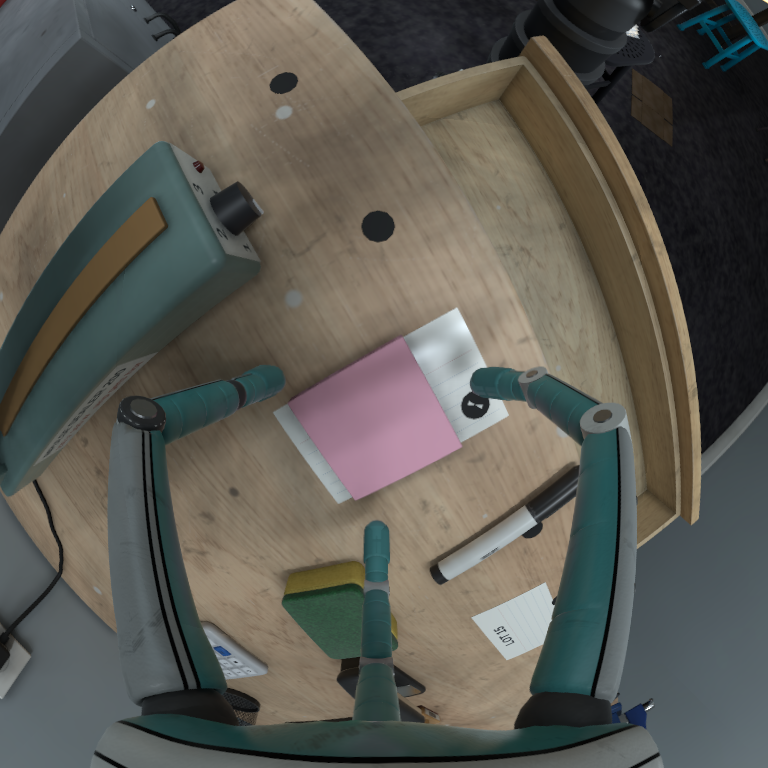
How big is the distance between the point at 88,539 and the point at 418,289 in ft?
1.312

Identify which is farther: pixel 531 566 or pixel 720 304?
pixel 720 304

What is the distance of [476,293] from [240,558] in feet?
0.859

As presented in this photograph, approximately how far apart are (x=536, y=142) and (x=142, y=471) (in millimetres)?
421

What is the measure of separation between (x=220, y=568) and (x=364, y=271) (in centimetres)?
26.1

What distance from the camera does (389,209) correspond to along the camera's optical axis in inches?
6.83

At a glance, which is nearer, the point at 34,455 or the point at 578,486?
the point at 578,486

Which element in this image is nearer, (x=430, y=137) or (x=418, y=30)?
(x=430, y=137)

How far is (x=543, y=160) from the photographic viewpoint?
293 mm

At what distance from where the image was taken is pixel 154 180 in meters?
0.109

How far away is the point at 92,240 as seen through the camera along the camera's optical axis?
0.372ft

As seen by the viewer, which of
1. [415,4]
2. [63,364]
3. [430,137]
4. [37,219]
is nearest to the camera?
[63,364]

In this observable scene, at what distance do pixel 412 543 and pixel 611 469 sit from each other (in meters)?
0.197

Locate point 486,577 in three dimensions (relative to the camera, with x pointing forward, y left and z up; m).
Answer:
(0.244, -0.086, -0.162)

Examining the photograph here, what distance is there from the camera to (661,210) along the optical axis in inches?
37.12

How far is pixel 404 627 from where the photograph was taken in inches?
10.25

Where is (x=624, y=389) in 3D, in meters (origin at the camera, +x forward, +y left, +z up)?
(0.372, -0.317, -0.007)

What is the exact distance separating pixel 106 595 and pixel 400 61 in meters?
1.543

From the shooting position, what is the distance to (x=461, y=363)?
0.646 ft

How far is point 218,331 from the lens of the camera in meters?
0.189

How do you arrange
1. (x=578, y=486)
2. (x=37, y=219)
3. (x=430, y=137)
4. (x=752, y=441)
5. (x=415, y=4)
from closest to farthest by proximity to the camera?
(x=578, y=486)
(x=37, y=219)
(x=430, y=137)
(x=415, y=4)
(x=752, y=441)

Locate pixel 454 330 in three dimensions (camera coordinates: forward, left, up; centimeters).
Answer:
(19.2, -4.1, 3.1)

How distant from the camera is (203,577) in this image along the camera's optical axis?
9.56 inches
